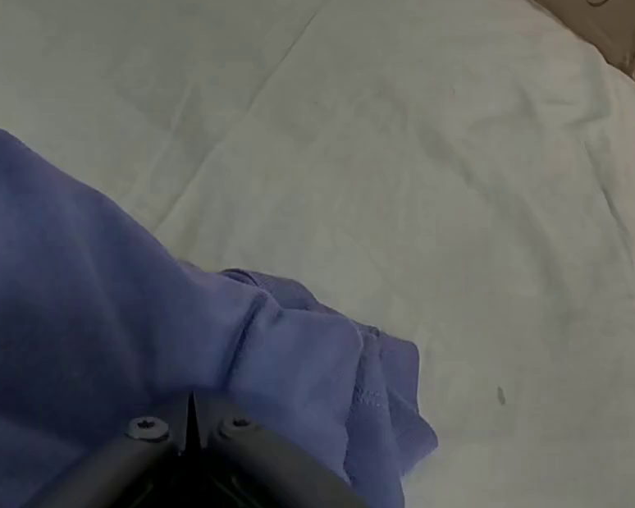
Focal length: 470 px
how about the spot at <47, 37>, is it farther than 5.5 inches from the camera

Yes

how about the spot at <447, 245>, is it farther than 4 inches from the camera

Yes

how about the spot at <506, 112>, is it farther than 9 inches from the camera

Yes

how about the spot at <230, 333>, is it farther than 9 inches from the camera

No

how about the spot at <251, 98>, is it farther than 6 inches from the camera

Yes

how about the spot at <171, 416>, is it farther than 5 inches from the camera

No

